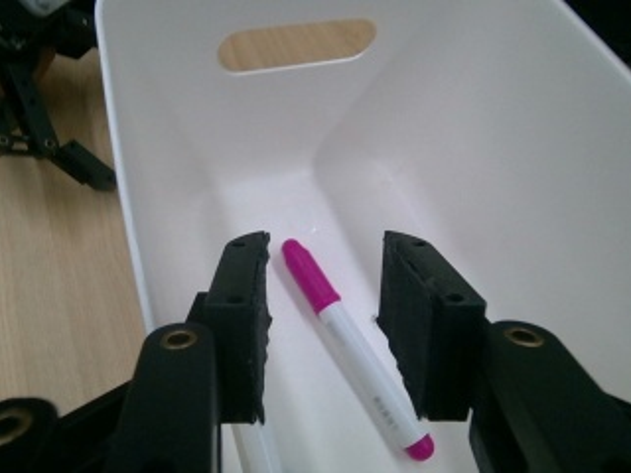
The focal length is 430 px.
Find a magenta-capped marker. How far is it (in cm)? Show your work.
Pixel: (346, 341)
Endpoints: (335, 363), (368, 342)
Size in pixels = √((368 - 335)² + (363 - 342)²) = 39 px
Actual size ≈ 2.3 cm
Distance from the camera = focal length × actual size / size in pixels = 430 × 2.3 / 39 = 25.4 cm
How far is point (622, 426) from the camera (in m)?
0.052
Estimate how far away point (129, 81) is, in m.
0.173
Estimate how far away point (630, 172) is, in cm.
16.2
